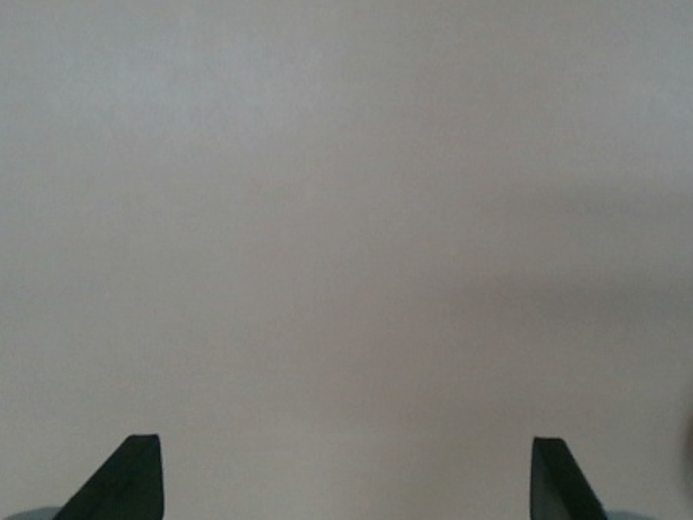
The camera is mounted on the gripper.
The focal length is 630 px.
1. What's the depth of pixel [219, 268] in this frame?
around 631 mm
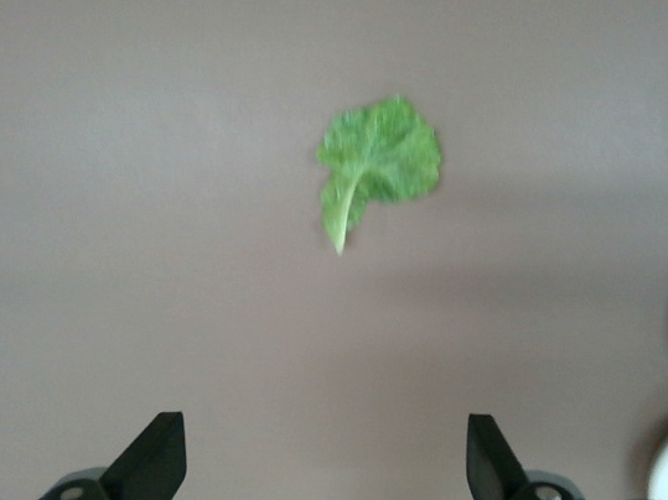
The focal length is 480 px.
2. What's the depth of pixel [231, 25] in this frame?
around 512 mm
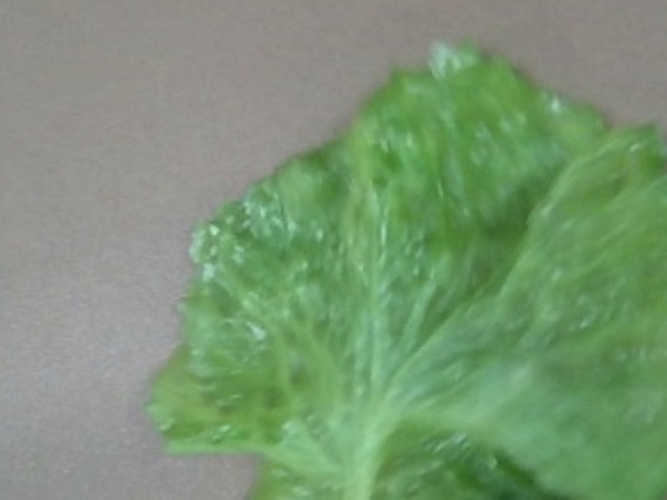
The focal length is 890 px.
3. What's the depth of pixel [549, 494] in this frame?
around 186 mm
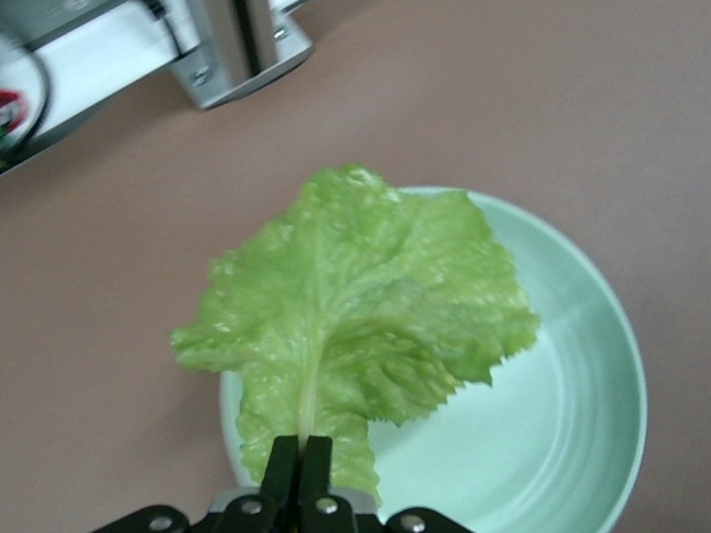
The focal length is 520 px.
4. What's the depth of pixel [700, 148] in this frame?
around 323 mm
